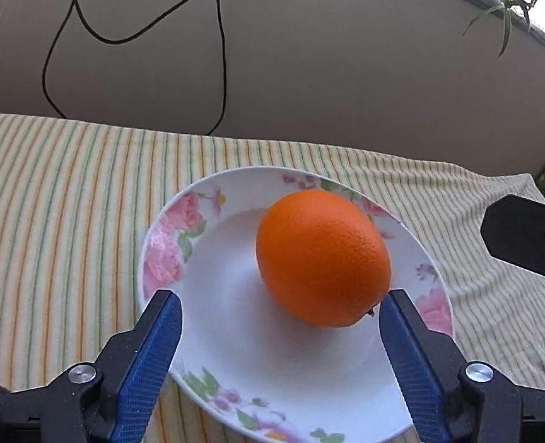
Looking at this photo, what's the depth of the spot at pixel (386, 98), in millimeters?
Roughly 531 millimeters.
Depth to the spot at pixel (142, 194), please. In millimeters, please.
Roughly 244 millimeters.
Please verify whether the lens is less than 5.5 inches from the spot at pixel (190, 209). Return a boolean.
False
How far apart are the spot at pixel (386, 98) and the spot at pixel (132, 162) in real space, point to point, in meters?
0.405 meters or so.
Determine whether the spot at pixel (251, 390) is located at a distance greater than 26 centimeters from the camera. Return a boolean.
False
